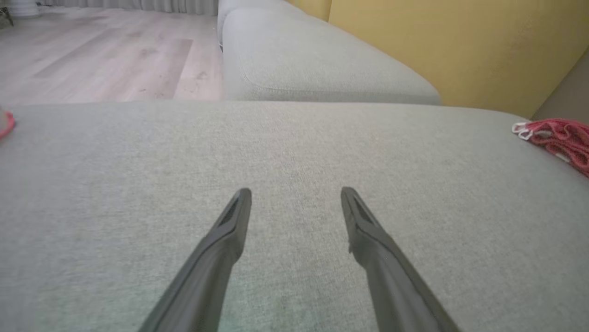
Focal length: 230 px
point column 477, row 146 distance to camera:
11.1 in
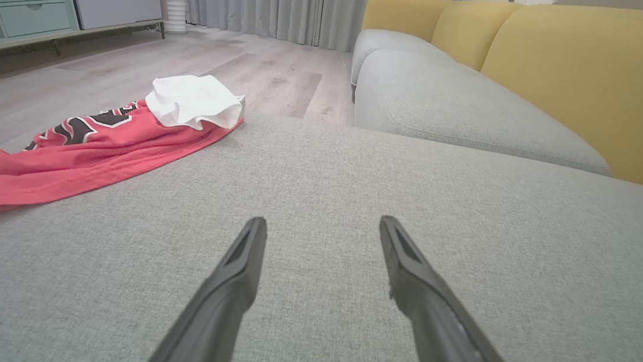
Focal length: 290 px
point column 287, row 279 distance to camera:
7.6 in
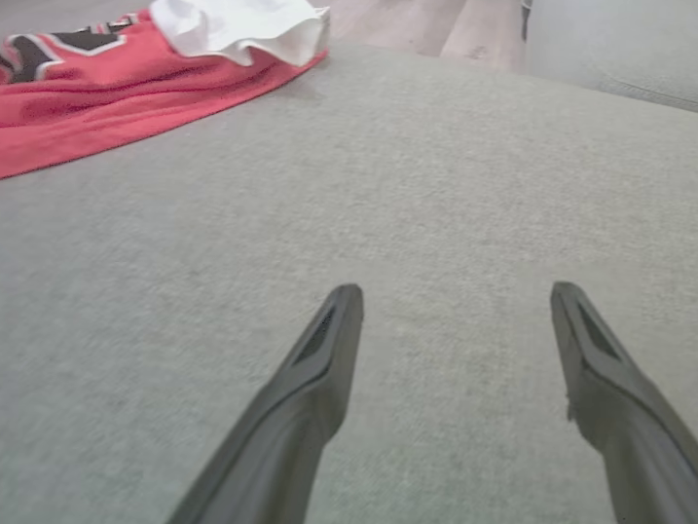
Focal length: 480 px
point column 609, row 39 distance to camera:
23.3 in
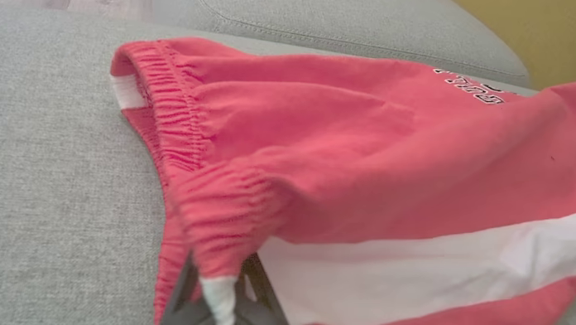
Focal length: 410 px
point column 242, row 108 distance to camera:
7.0 in
